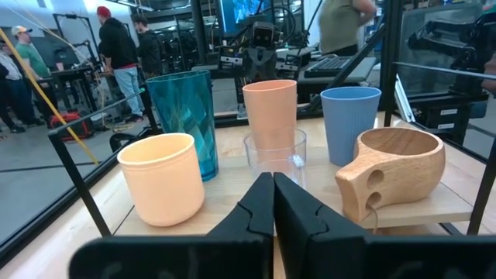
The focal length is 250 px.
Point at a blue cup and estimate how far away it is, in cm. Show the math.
Pixel: (350, 103)
Edge pixels: (326, 128), (373, 122)
Size in the image = √((373 − 326)² + (128 − 122)²) = 47 px
Real size ≈ 6.3 cm
Depth = focal length × real size ÷ size in the image = 250 × 6.3 ÷ 47 = 33.5 cm
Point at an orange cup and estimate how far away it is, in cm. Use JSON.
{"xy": [160, 209], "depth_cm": 27.9}
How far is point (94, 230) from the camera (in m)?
0.38
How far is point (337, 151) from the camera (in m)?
0.37
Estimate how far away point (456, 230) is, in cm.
29.6
